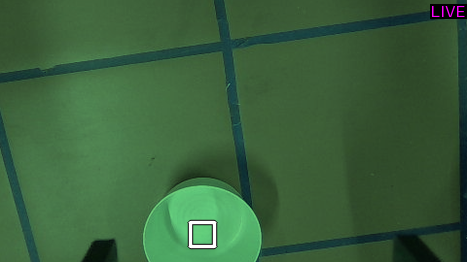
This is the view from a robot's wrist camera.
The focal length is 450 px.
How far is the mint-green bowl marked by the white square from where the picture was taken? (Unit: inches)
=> From where the picture was taken, the mint-green bowl marked by the white square is about 19.6 in away.
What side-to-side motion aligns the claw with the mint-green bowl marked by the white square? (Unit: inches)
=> Centering the tool tip on the mint-green bowl marked by the white square calls for a sideways translation of 1.2 in to the left.
